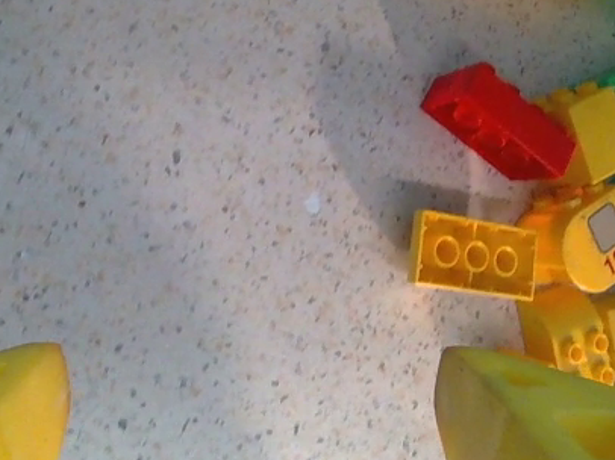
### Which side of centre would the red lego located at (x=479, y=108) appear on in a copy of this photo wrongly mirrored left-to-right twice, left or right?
Right.

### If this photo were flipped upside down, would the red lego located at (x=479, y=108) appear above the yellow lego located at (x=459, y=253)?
No.

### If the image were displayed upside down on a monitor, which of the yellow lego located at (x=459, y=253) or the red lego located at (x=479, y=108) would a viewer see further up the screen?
The yellow lego.

